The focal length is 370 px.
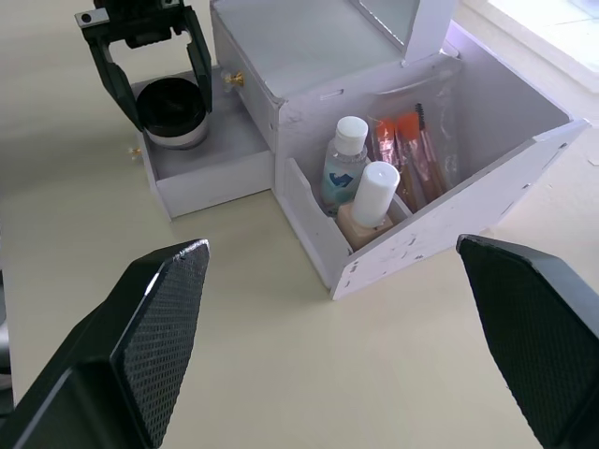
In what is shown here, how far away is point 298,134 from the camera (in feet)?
1.04

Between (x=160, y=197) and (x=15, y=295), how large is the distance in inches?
5.63

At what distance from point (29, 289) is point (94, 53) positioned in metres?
0.20

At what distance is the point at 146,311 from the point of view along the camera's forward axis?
6.4 centimetres

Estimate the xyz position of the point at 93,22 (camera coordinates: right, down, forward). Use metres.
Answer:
(-0.158, -0.151, 0.278)

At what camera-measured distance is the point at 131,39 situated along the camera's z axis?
0.31 meters

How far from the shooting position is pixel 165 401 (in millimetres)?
70

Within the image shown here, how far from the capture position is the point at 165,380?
0.07m

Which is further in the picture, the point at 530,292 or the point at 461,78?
the point at 461,78

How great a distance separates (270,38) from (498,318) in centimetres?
31.8

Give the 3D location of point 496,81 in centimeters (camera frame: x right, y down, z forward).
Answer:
(16.6, -11.8, 30.8)

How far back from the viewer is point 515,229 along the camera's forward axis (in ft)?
1.22

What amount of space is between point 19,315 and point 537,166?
1.377 feet

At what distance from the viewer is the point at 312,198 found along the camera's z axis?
1.006 ft

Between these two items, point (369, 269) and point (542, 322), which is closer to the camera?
point (542, 322)

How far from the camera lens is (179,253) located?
8.2 centimetres

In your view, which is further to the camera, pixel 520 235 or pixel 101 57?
pixel 520 235

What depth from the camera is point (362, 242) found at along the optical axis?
0.959ft

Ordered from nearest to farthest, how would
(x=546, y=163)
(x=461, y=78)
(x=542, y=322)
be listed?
(x=542, y=322)
(x=546, y=163)
(x=461, y=78)

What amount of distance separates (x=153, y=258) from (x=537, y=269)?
0.255ft

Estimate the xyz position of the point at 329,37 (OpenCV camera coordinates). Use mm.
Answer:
(27, -168, 335)

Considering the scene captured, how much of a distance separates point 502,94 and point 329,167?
0.16 m

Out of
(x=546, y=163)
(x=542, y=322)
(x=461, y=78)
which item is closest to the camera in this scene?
(x=542, y=322)
